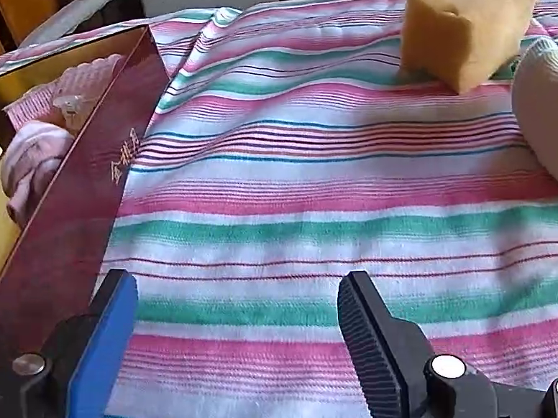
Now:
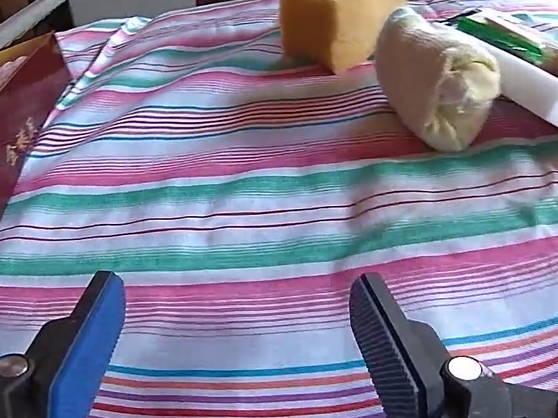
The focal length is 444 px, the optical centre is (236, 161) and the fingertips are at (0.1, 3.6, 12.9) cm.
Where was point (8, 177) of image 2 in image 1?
[112, 196]
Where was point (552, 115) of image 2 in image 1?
out of view
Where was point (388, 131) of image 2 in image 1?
[523, 169]
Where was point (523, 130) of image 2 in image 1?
out of view
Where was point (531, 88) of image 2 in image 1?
out of view
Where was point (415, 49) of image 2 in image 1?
out of view
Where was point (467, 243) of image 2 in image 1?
out of view
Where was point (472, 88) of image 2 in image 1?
out of view
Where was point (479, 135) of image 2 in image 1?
out of view
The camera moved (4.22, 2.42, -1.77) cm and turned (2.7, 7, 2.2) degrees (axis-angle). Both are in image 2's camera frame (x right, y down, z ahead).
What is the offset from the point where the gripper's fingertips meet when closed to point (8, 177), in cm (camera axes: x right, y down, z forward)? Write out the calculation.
Same point in image 1: (112, 196)
Lens distortion: significant, but it mostly cancels in the depth
With the camera's turn undone = (112, 196) rotated by (-2.7, -7, -2.2) degrees = (52, 225)
Disparity in y = 225 - 177 = 48 px
Pixels from centre = 225 - 161 = 64 px
Depth = (focal length × move down - pixels from centre × move ahead) / disparity = (444 × 2.42 - 64 × (-1.77)) / 48 = (1074.48 - (-113.28)) / 48 = 1187.76 / 48 = 24.7 cm
Right of the camera ≈ -14.0 cm
Down from the camera ≈ 0.9 cm
From the fingertips = (right, down, depth) - fingertips = (-14.0, 0.9, 24.7) - (0.1, 3.6, 12.9) = (-14.1, -2.7, 11.8) cm
If I closed now, would that point be between the fingertips? no
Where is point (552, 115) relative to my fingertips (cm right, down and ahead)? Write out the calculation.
Same point in image 1: out of view, so can't triangulate
Depth by eye ≈ 16.2 cm
Right of the camera ≈ 14.3 cm
Down from the camera ≈ -2.1 cm
From the fingertips = (right, down, depth) - fingertips = (14.3, -2.1, 16.2) - (0.1, 3.6, 12.9) = (14.2, -5.7, 3.3) cm
If I closed now, would that point be between the fingertips? no
